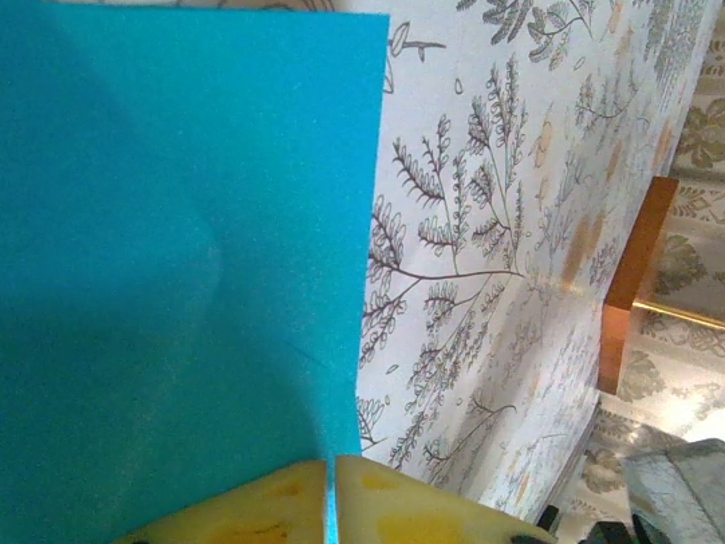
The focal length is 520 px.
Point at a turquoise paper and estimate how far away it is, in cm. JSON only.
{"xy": [130, 200], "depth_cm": 5.1}
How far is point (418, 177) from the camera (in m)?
0.101
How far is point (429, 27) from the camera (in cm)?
8.9
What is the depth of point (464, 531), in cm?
6.5
